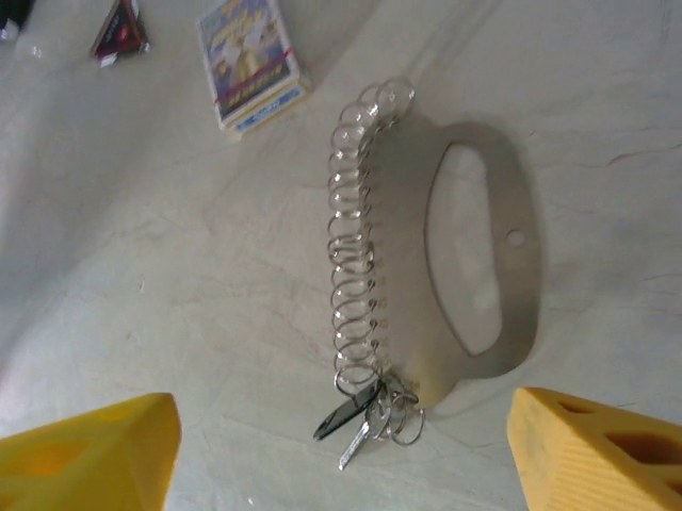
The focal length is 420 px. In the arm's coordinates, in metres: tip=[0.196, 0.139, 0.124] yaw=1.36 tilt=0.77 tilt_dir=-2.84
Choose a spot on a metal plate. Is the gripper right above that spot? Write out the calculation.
Metal plate: at (427, 353)
Where the gripper would land: (448, 374)
Offset right in the image ≈ -0.009 m
Offset up in the image ≈ 0.009 m
Image right, in the arm's axes = (cos(yaw), sin(yaw)) = (cos(1.36), sin(1.36)) = (0.209, 0.978)
Image up, in the arm's axes = (-sin(yaw), cos(yaw)) = (-0.978, 0.209)
Move = offset right * image right + offset up * image up = -0.009 * (0.209, 0.978) + 0.009 * (-0.978, 0.209) = (-0.011, -0.007) m
New position = tip + move = (0.196, 0.139) + (-0.011, -0.007) = (0.185, 0.132) m
Distance to move = sqrt((-0.011)^2 + (-0.007)^2) = 0.013 m
Lined up (within 0.02 m)? 0.013 < 0.02, so yes
